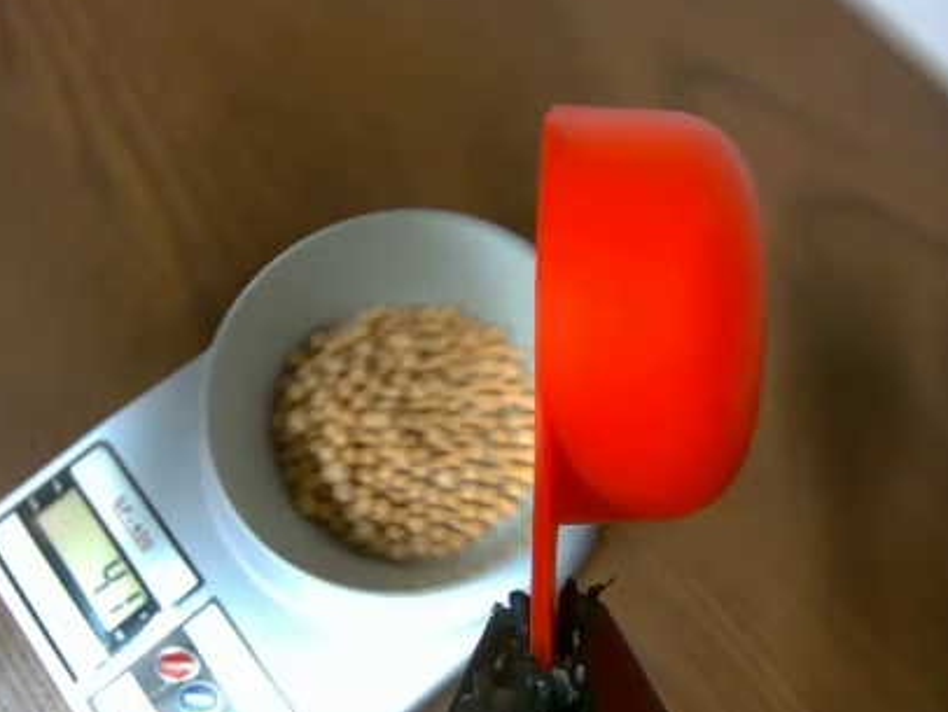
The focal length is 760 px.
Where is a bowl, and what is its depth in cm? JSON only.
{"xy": [407, 253], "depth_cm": 25.0}
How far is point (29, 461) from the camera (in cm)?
29.6
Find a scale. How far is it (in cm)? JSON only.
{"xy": [241, 647], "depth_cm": 26.2}
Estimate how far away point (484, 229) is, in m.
0.240
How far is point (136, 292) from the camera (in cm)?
31.8
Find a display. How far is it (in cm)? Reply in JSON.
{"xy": [96, 563], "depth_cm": 27.0}
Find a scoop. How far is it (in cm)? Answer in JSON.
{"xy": [652, 309], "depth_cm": 9.3}
